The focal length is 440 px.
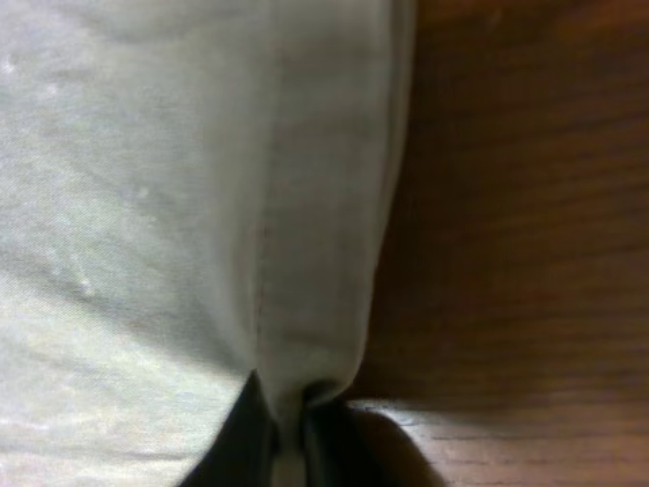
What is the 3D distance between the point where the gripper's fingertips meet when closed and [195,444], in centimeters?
3.1

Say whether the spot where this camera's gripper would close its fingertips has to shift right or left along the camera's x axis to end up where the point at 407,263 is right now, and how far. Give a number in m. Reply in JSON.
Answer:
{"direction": "right", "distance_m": 0.024}

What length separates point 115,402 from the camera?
0.354ft

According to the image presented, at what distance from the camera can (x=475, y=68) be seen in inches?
2.97

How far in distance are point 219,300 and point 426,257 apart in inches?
1.73

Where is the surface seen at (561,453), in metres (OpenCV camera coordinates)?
(0.047, 0.042, 0.091)

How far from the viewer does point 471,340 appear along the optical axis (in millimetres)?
88

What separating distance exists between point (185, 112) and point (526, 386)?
0.09m

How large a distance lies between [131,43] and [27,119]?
0.03 m

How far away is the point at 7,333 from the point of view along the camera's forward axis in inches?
4.23

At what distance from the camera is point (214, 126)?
83 mm

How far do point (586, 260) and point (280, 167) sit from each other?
0.06 metres

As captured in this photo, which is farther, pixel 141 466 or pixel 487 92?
pixel 141 466

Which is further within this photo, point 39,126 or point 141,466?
point 141,466

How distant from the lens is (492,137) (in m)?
0.08

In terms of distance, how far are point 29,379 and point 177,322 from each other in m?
0.05

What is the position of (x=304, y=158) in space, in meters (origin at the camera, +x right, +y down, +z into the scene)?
(-0.004, -0.016, 0.083)

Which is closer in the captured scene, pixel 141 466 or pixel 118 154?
pixel 118 154

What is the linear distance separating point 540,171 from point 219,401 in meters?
0.08

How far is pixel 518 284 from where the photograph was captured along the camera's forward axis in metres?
0.08

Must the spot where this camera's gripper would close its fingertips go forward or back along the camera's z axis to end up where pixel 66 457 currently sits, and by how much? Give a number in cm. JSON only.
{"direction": "forward", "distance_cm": 2.2}

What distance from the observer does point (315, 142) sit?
82 mm

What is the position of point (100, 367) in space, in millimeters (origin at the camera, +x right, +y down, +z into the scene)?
(-56, 31, 105)

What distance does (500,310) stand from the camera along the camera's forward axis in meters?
0.09

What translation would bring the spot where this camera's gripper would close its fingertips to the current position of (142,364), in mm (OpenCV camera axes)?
(-35, -5, 8)
